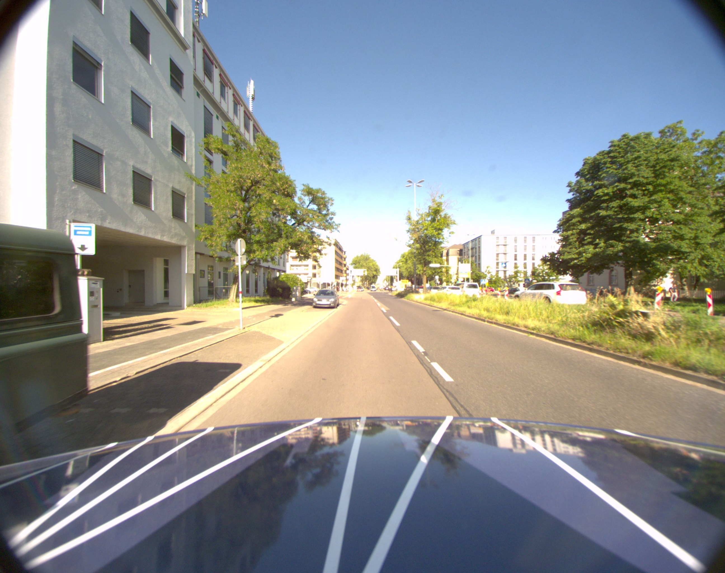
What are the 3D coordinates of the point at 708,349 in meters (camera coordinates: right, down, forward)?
(5.78, 1.00, 4.26)

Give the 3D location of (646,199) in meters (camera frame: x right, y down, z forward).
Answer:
(24.93, -7.93, 22.44)

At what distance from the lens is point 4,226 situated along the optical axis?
8281 mm

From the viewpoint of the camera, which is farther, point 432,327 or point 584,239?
point 584,239

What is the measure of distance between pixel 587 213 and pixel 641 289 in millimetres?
16613

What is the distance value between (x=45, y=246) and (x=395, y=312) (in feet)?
49.2

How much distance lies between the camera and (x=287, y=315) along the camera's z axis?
1464 centimetres

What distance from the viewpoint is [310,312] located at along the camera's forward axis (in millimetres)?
16471

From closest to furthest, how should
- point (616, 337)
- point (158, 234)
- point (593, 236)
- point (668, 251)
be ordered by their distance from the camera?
point (616, 337) → point (158, 234) → point (668, 251) → point (593, 236)

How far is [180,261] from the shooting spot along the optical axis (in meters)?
15.3

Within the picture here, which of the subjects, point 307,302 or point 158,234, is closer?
point 158,234

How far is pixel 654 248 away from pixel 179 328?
115ft

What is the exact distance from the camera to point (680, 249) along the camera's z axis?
22.3m

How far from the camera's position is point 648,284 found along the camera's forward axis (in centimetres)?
3335

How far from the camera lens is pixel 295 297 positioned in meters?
26.9

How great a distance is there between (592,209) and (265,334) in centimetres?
3399

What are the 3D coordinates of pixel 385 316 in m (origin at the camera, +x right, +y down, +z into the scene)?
(1.20, 1.52, 14.48)

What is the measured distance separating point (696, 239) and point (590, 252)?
7.02 m

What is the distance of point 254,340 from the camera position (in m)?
8.05

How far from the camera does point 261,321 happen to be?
12.1 m

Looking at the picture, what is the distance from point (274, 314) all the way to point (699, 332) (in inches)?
604

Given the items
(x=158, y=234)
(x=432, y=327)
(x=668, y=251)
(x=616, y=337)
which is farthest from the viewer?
(x=668, y=251)

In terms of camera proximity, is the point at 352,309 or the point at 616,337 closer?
the point at 616,337
